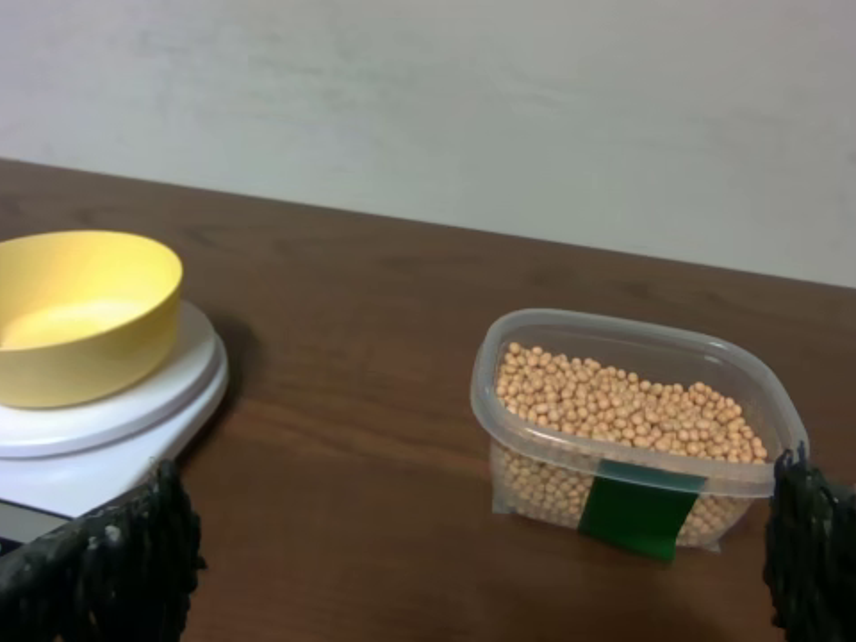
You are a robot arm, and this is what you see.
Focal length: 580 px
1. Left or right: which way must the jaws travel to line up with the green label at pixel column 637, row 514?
Right
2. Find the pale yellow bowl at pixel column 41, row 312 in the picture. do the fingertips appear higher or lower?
Lower
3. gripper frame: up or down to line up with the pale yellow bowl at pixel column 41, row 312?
Down
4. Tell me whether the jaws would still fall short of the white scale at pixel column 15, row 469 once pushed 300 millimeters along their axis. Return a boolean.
False
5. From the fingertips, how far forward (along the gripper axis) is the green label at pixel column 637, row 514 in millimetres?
About 133 millimeters
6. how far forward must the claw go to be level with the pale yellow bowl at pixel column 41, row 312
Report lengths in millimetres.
About 214 millimeters
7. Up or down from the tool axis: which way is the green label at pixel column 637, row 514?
Down
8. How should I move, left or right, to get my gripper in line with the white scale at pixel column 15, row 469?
Left
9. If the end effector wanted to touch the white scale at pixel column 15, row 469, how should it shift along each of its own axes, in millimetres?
Left 207 millimeters; down 99 millimeters; forward 134 millimeters
